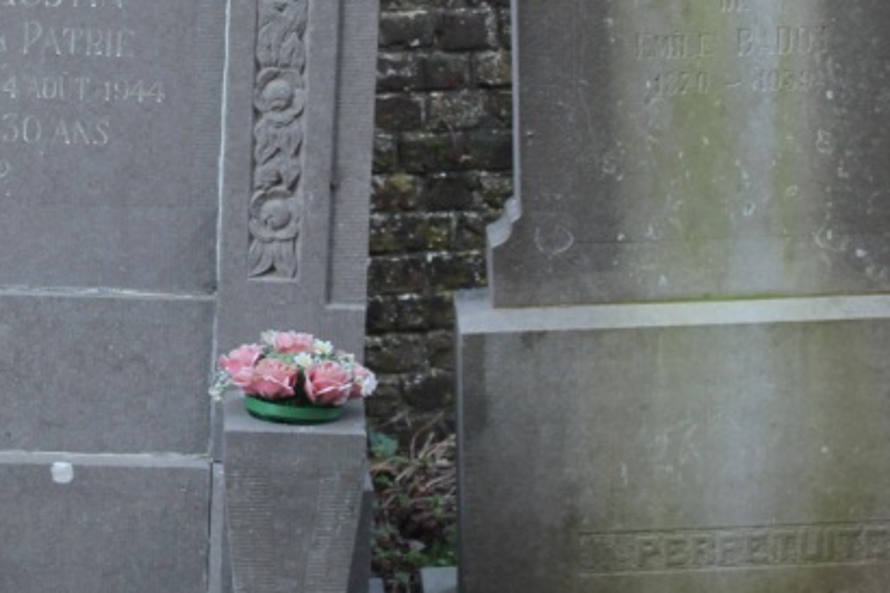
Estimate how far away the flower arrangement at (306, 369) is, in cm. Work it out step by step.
Edge pixels: (216, 362), (376, 378)
Actual size ≈ 36.5 cm
Apparent size = √((376 − 216)² + (378 − 362)²) = 161 px
Focal length ≈ 2060 px
Distance from the camera = focal length × actual size ÷ apparent size = 2060 × 36.5 ÷ 161 = 467.0 cm
